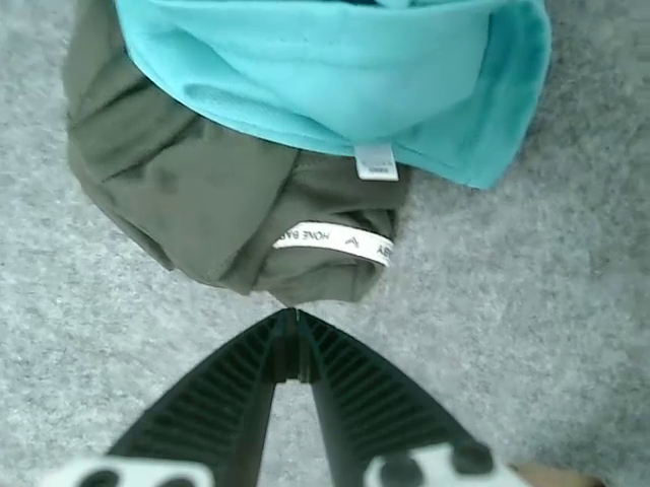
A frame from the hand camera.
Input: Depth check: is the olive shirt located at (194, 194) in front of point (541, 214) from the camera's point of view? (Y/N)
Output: Y
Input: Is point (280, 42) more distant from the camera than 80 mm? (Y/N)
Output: Y
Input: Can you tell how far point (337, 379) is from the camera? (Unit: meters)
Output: 0.103 m
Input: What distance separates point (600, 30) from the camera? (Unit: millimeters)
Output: 171 mm
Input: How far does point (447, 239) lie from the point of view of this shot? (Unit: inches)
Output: 7.8 in
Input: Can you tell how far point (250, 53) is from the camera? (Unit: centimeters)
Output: 12.6 cm
